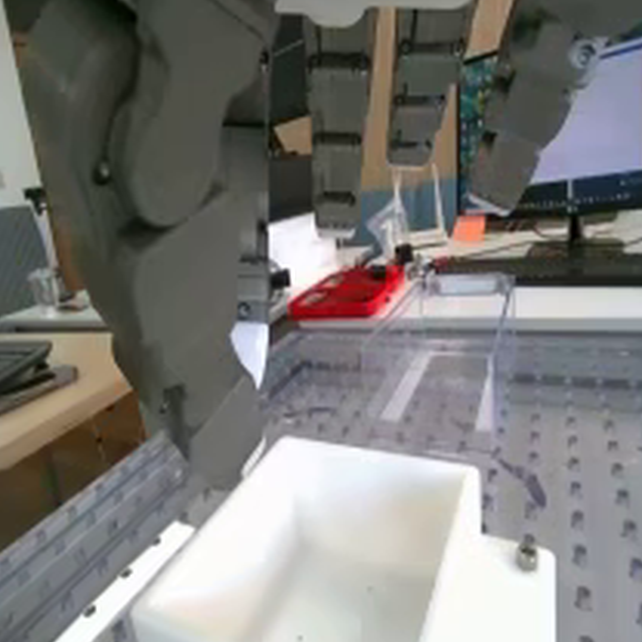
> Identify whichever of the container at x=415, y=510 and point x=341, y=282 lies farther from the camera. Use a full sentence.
Ranking the container at x=415, y=510 and point x=341, y=282 by depth, the farther comes out as point x=341, y=282.
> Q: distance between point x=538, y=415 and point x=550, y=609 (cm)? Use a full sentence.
From point x=538, y=415 to point x=550, y=609 it is 16.2 centimetres.
